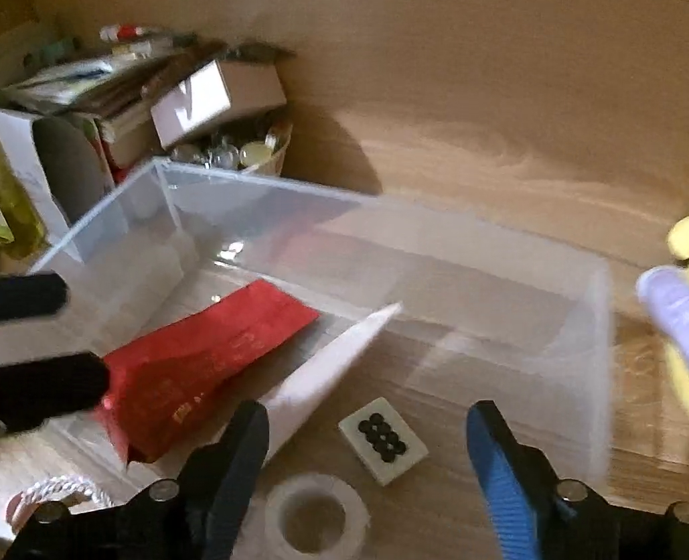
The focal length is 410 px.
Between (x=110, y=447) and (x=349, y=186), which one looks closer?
(x=110, y=447)

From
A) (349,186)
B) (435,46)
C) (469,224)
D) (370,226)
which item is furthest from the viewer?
(349,186)

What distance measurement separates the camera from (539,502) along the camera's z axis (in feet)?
0.222

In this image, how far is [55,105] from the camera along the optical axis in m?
0.211

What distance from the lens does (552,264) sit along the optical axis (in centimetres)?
16.8

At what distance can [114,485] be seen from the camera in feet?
0.545

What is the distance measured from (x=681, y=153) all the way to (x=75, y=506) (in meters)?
0.407

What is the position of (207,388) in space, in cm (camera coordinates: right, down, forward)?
(-6.6, 5.1, 18.5)

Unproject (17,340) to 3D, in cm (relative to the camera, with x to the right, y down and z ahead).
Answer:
(-16.4, 2.6, 15.7)

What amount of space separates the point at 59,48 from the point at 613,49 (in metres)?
0.494

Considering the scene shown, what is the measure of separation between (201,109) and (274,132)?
54mm

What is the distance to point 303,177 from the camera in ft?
1.114

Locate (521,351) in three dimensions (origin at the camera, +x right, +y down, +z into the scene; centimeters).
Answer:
(9.5, 3.8, 20.6)

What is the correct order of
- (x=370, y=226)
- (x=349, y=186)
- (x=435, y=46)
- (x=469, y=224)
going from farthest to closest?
(x=349, y=186), (x=435, y=46), (x=370, y=226), (x=469, y=224)

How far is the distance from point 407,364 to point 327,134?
18.9cm

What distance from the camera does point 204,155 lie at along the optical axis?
26.4 centimetres

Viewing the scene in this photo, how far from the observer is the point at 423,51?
235mm

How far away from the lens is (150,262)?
0.243 m

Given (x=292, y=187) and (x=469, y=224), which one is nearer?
(x=469, y=224)

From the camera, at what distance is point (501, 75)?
0.223m

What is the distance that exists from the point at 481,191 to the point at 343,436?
200 millimetres

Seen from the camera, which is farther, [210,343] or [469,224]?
[210,343]

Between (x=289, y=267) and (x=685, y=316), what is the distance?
0.696 ft
